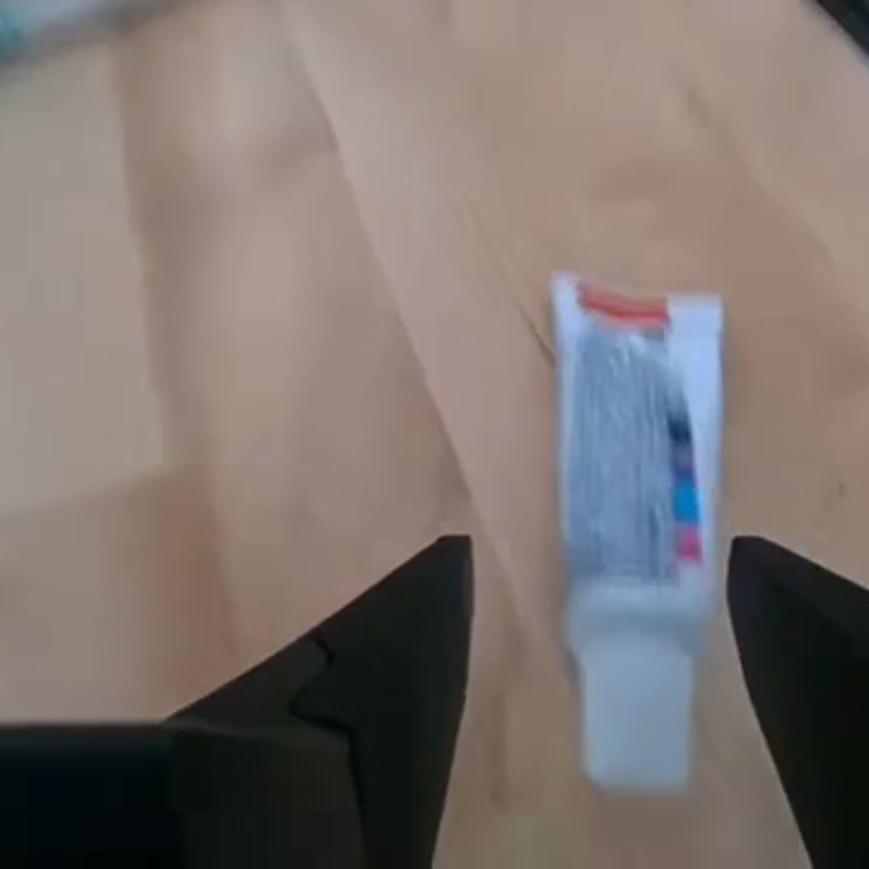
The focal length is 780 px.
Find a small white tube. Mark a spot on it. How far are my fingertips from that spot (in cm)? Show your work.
Where the fingertips would meet: at (607, 578), depth ≈ 11.0 cm
Small white tube: at (631, 522), depth ≈ 13.6 cm
Ahead = object depth − fingertip depth = 13.6 − 11.0 = 2.6 cm
Right of the fingertips ≈ 0.7 cm
Down from the fingertips ≈ -0.5 cm
Distance = √(ahead² + right² + down²) = √(2.6² + 0.7² + (-0.5)²) = 2.7 cm
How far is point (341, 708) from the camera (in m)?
0.062
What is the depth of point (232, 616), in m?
0.133
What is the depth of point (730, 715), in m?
0.128
